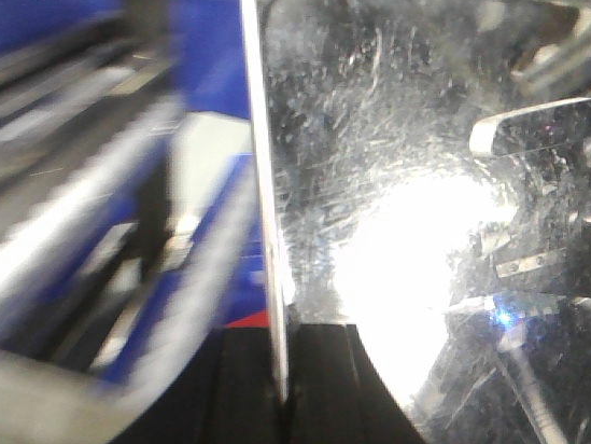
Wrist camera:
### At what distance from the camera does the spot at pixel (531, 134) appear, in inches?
About 6.9 inches from the camera.

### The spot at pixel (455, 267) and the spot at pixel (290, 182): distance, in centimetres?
~5.8 centimetres

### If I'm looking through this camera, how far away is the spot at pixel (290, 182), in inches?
It's 5.7 inches away.

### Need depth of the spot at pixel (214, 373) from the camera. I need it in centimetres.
9.0 centimetres, roughly.

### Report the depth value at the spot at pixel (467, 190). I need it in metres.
Roughly 0.165 metres from the viewpoint.

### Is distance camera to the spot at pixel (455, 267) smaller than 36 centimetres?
yes

